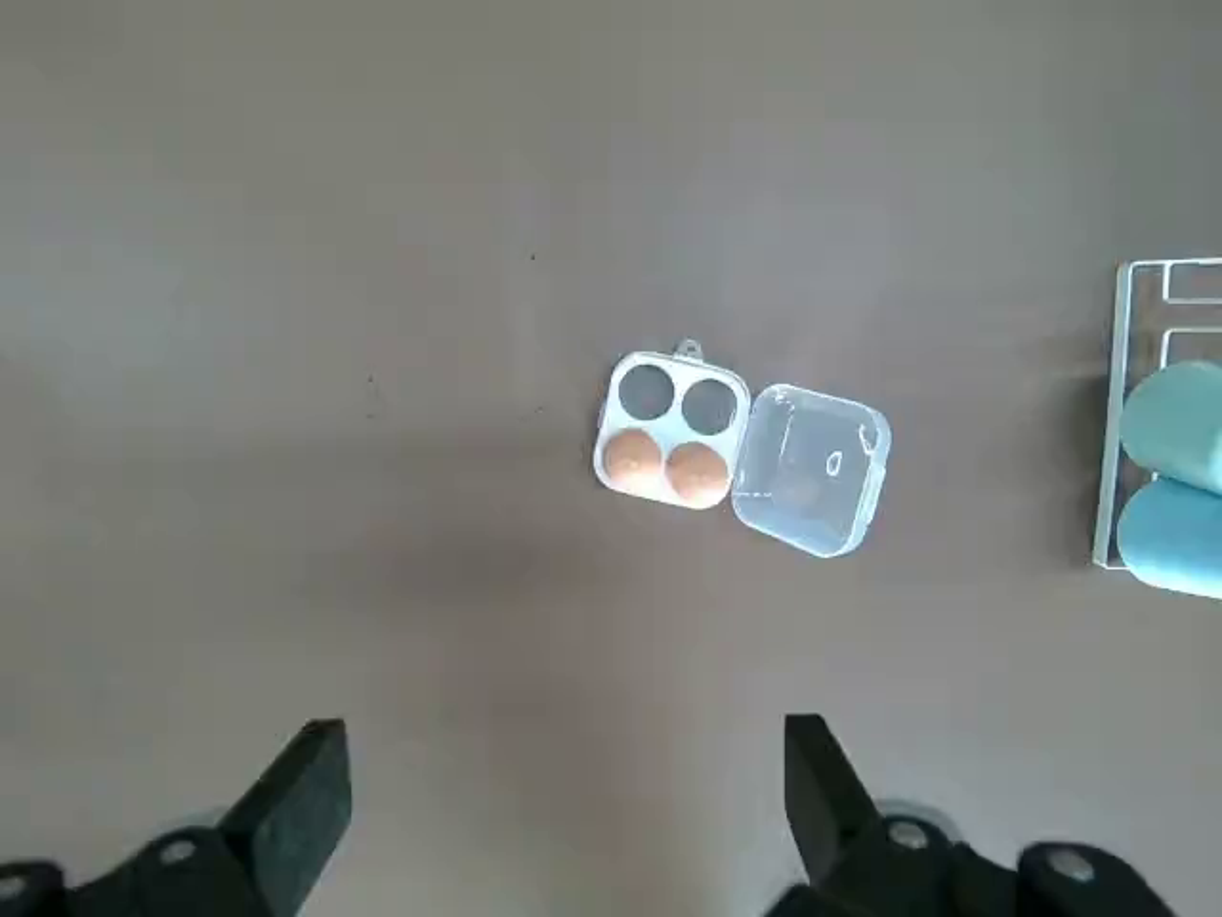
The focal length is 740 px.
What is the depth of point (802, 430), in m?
0.51
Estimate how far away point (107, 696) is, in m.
0.62
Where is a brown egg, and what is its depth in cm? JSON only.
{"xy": [697, 472], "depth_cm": 52.5}
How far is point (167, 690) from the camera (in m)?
0.61
